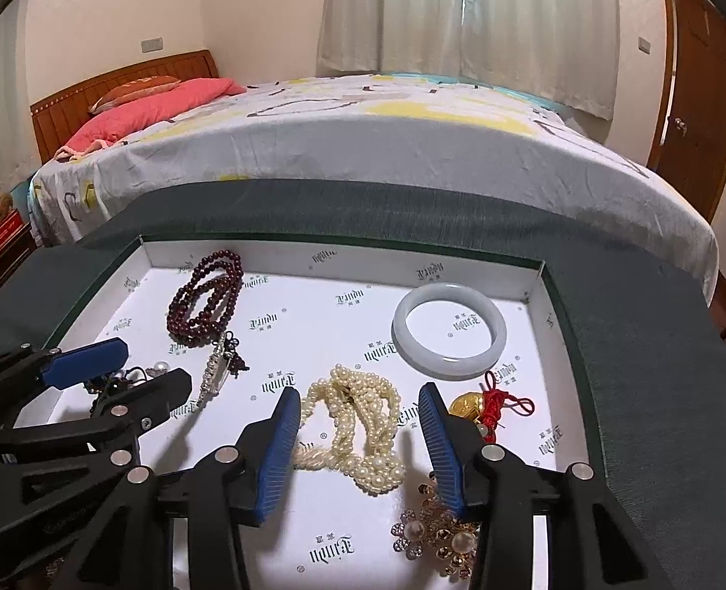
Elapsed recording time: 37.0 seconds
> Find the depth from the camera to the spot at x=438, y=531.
Maybe 9.3 centimetres.
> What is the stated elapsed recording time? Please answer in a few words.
37.0 seconds
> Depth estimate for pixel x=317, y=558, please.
Its depth is about 9.4 centimetres.
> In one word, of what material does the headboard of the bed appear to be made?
Wood
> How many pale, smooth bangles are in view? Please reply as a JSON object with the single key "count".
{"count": 1}
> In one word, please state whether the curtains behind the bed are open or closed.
Closed
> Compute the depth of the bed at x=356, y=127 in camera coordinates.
Around 38.0 centimetres.
